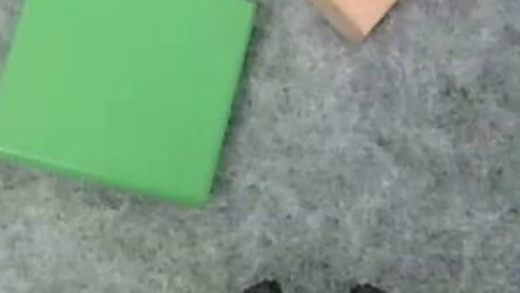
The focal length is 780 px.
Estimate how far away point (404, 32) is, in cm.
14.2
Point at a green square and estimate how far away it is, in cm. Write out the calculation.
Location: (125, 61)
Edge pixels: (13, 45), (231, 102)
Span in pixels = √((231 − 13)² + (102 − 45)²) = 225 px
Physical span ≈ 3.3 cm
Depth = focal length × physical span ÷ span in pixels = 780 × 3.3 ÷ 225 = 11.4 cm
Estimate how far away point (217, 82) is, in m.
0.124
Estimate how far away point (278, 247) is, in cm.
13.3
